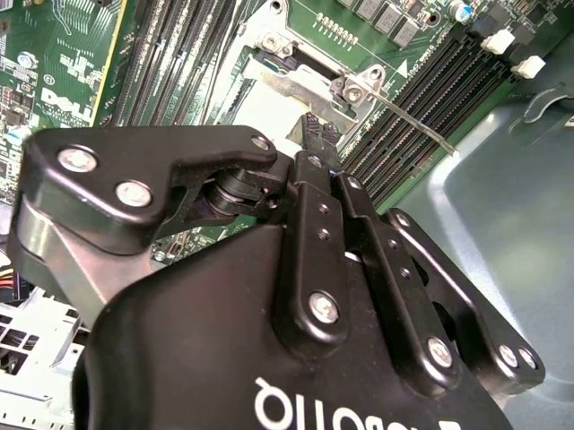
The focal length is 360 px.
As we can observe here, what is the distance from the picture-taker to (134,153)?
0.083 metres

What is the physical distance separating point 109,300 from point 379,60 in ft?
0.514

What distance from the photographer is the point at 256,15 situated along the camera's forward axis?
0.156m

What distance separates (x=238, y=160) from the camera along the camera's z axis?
0.356 ft

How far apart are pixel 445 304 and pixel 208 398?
83 millimetres

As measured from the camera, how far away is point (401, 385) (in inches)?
2.81

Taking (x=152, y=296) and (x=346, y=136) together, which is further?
(x=346, y=136)

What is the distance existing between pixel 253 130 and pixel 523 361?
10.5cm

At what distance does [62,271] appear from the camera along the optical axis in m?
0.073

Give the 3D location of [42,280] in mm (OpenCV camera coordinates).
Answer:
(-57, 16, 82)

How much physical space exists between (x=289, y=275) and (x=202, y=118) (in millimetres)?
136

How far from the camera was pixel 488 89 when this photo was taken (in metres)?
0.172

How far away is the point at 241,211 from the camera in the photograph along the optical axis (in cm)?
11.9

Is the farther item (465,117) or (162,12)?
(465,117)

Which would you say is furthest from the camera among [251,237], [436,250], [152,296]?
[436,250]

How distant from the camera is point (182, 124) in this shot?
0.189 metres

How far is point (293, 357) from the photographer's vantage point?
0.213 ft

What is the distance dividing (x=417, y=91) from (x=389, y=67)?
0.019m

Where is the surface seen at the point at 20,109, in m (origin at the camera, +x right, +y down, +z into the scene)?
(-0.142, -0.056, 0.188)

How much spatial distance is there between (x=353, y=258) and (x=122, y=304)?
0.064 m

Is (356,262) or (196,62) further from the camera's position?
(196,62)

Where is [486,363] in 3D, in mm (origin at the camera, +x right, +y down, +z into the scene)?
(51, 38, 89)

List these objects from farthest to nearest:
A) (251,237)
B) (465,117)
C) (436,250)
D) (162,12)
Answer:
1. (465,117)
2. (162,12)
3. (436,250)
4. (251,237)
